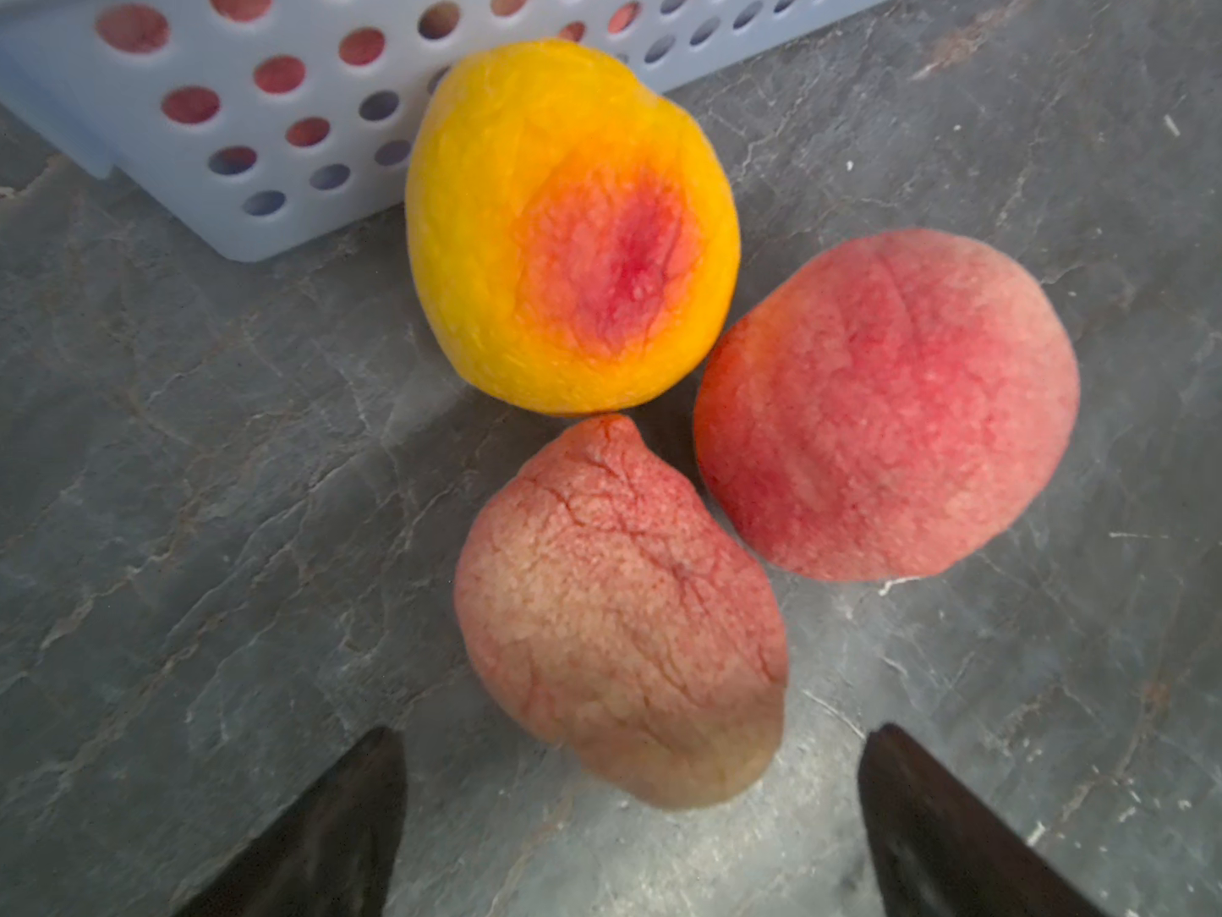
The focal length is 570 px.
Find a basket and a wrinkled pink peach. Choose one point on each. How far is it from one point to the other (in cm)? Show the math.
Basket: at (226, 55), depth ≈ 8.9 cm
Wrinkled pink peach: at (615, 608), depth ≈ 9.1 cm
Gap across the image ≈ 10.2 cm
Depth gap = 9.1 - 8.9 = 0.2 cm
Total distance = √(gap across the image² + depth gap²) = √(10.2² + 0.2²) = 10.2 cm
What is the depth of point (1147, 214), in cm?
20.9
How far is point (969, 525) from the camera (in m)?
0.103
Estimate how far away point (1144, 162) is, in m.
0.213
